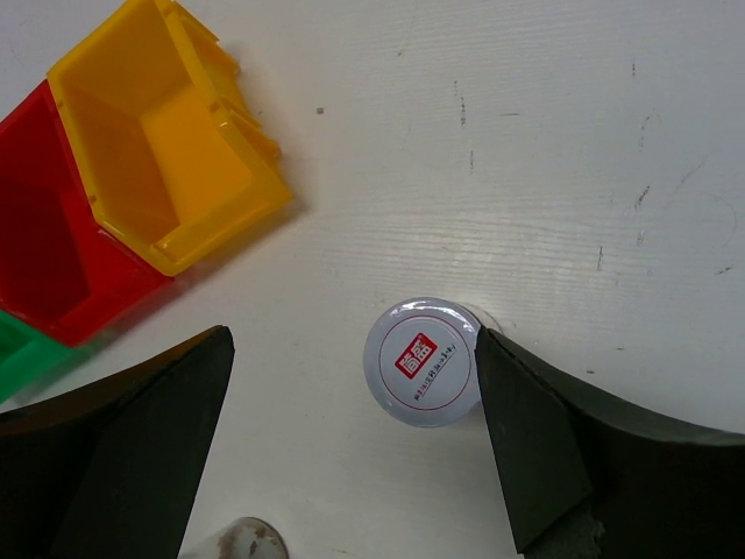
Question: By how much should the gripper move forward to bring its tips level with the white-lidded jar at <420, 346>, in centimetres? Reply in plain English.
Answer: Along where the gripper points, the separation between its tips and the white-lidded jar at <420, 346> is 3.3 centimetres.

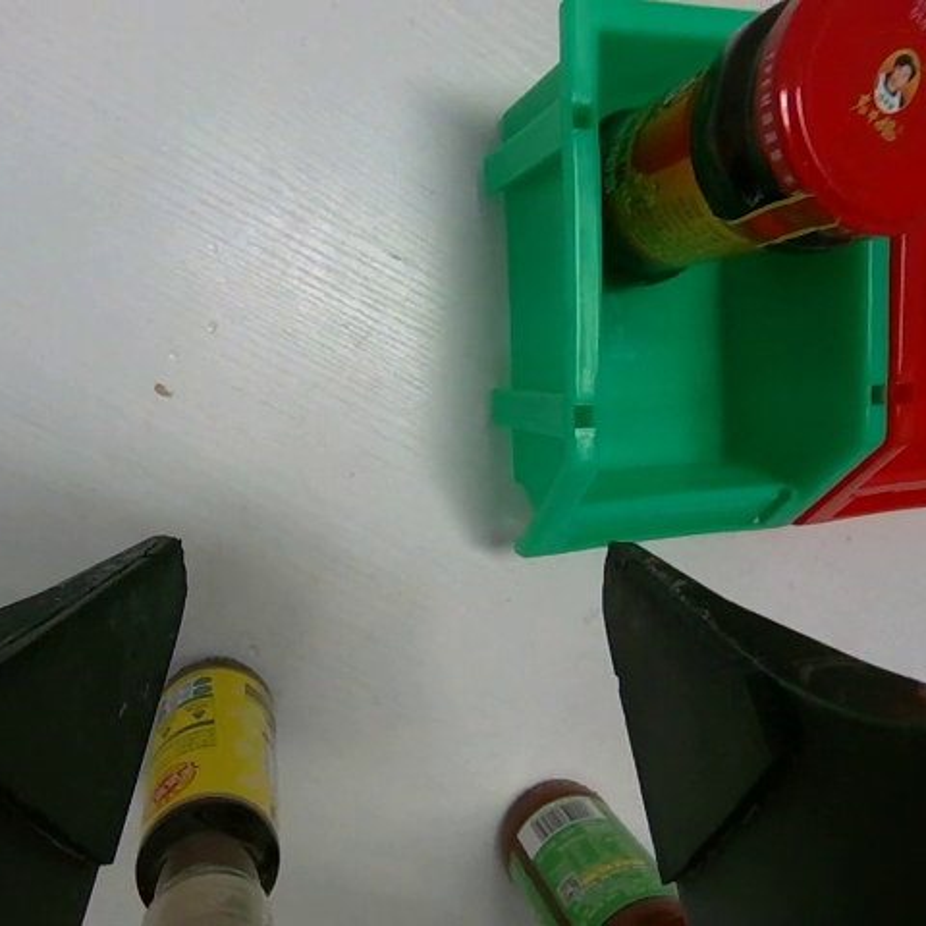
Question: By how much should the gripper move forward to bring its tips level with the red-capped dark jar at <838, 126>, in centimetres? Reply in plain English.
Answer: Along where the gripper points, the separation between its tips and the red-capped dark jar at <838, 126> is 9.4 centimetres.

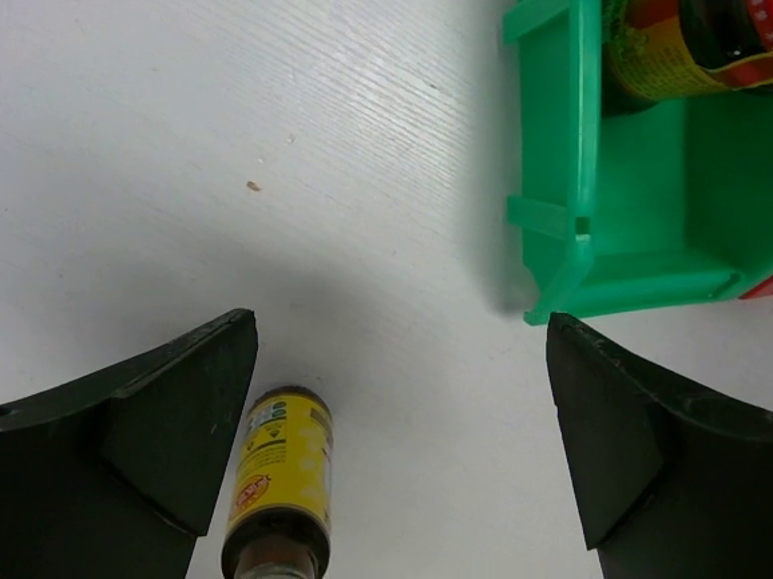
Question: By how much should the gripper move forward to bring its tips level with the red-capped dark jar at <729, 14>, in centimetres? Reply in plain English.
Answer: Along where the gripper points, the separation between its tips and the red-capped dark jar at <729, 14> is 7.3 centimetres.

